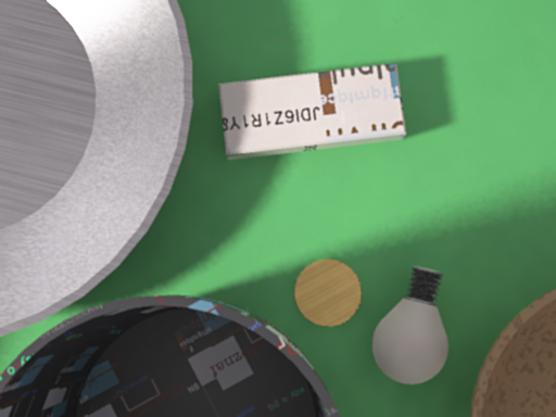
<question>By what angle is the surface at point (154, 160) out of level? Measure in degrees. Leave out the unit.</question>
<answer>34</answer>
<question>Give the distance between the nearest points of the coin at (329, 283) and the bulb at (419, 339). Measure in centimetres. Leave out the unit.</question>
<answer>1.1</answer>
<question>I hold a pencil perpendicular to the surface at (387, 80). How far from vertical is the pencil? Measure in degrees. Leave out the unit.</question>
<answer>0</answer>
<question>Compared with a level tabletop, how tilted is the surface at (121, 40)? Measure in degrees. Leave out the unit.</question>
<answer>31</answer>
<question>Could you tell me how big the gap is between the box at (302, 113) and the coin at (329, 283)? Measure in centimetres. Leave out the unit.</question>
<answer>4.1</answer>
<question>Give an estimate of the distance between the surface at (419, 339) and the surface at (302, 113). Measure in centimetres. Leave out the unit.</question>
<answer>8.9</answer>
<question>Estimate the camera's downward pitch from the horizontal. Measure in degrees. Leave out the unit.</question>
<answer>84</answer>
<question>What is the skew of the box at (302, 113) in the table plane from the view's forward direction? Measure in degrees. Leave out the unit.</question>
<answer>82</answer>
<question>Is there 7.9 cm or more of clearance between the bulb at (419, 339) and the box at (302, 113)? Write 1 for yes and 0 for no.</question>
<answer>0</answer>
